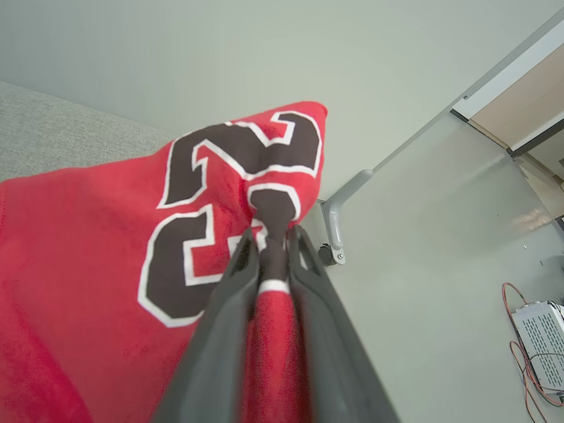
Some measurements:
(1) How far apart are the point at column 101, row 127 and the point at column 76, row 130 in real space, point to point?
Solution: 2.4 centimeters
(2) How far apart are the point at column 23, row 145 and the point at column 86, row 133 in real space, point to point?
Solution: 5.1 centimeters
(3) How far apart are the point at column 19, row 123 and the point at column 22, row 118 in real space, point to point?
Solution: 0.8 centimeters
